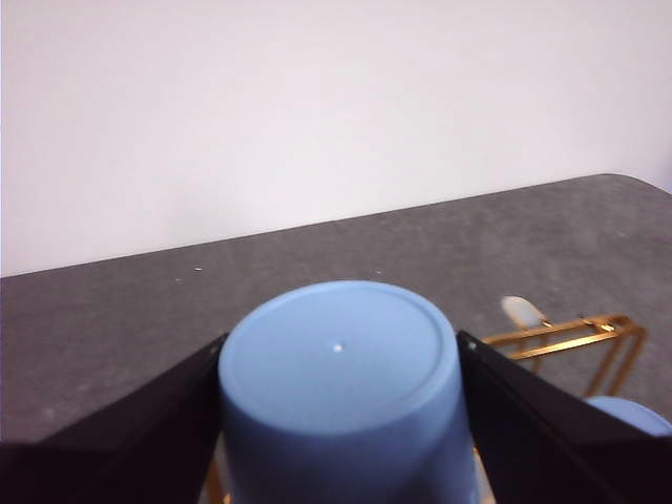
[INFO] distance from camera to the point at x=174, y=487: 9.7 cm
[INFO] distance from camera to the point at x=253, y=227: 65.2 cm
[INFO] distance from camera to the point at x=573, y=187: 83.0 cm
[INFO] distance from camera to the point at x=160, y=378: 10.3 cm
